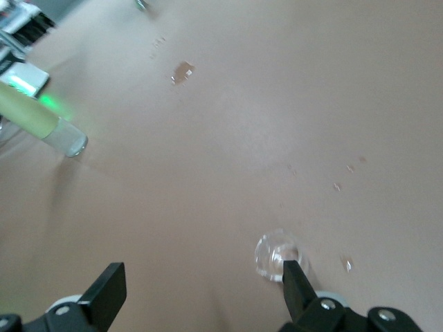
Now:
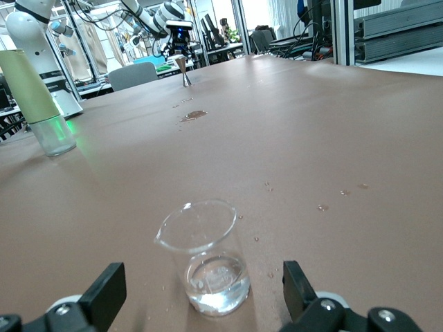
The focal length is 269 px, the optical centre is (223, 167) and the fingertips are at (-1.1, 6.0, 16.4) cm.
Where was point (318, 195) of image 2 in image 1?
[332, 173]
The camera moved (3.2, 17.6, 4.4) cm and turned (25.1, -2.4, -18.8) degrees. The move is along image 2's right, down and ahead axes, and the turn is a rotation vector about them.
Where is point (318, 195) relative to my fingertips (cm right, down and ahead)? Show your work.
Match in image 1: (332, 173)
Lens distortion: small
Without the rotation = (332, 173) rotated by (-25.1, 2.4, 18.8) degrees = (332, 345)
Shift in y = 345 - 195 = 150 px
Pixels from centre = 345 - 167 = 178 px
Depth = (focal length × move down - pixels from centre × move ahead) / shift = (269 × 17.6 - 178 × 4.4) / 150 = (4734.4 - 783.2) / 150 = 3951.2 / 150 = 26.3 cm
Right of the camera = (x - centre x) × depth / focal length = (318 - 223) × 26.3 / 269 = 9.3 cm
Down from the camera = (y - centre y) × depth / focal length = (195 - 167) × 26.3 / 269 = 2.7 cm
From the fingertips = (right, down, depth) - fingertips = (9.3, 2.7, 26.3) - (-1.1, 6.0, 16.4) = (10.4, -3.3, 9.9) cm
Between the fingers? no
